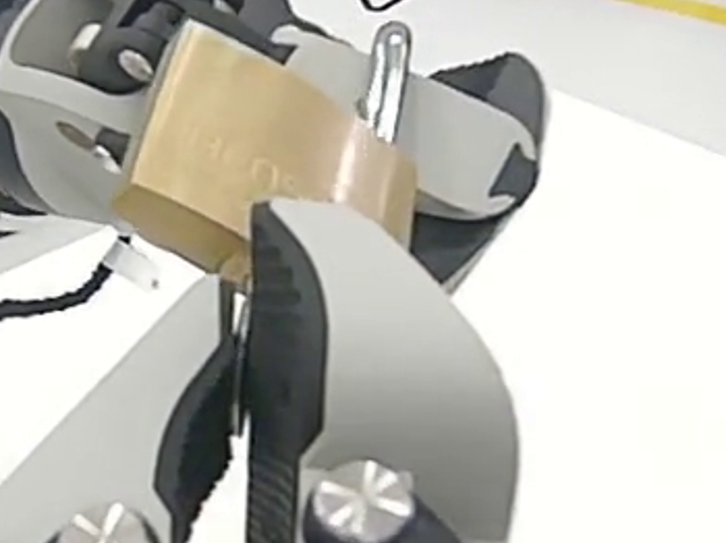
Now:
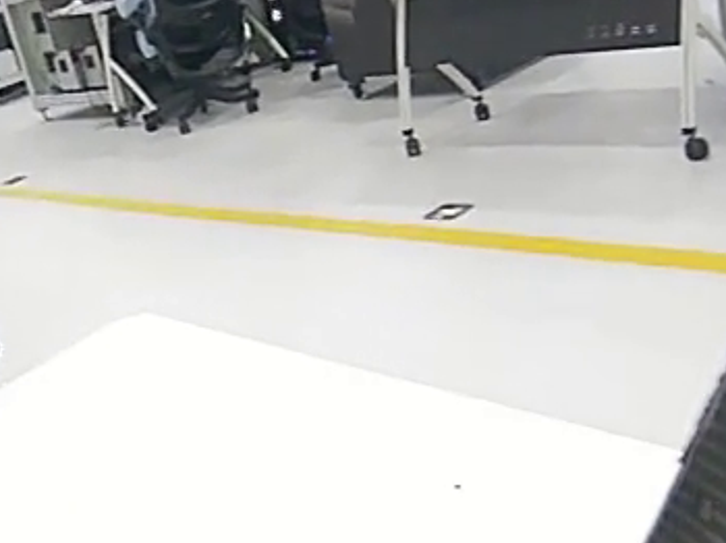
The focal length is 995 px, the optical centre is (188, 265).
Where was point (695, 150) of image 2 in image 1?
out of view
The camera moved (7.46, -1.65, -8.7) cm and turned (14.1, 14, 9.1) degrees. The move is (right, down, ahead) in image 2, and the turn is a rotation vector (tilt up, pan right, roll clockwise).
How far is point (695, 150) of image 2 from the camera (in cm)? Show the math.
Same point in image 1: out of view, so can't triangulate
Estimated depth ≈ 272.9 cm
